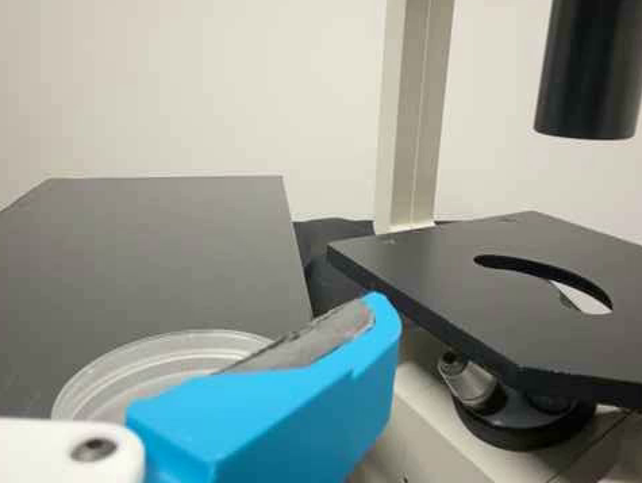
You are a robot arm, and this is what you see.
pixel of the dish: 156,364
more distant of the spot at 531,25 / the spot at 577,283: The spot at 531,25.
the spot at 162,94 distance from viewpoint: 98.9 cm.
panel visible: True.
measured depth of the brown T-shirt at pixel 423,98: Not in frame.
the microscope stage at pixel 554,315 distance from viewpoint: 28.1 cm.
